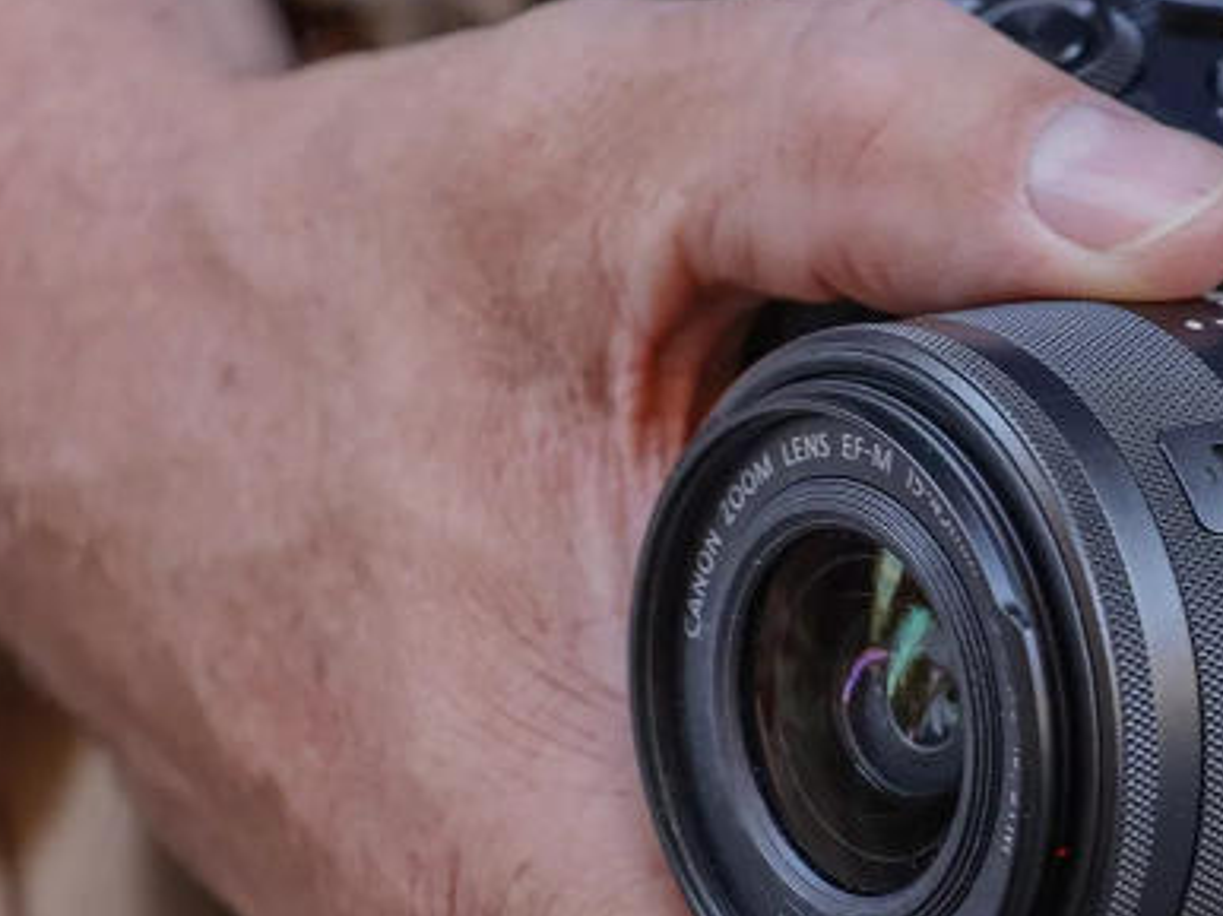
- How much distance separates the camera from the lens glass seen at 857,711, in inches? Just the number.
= 17.2
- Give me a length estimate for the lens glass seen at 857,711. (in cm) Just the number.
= 3.1
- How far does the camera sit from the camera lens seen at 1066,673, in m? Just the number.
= 0.401
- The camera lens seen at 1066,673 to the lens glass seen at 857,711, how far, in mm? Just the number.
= 40
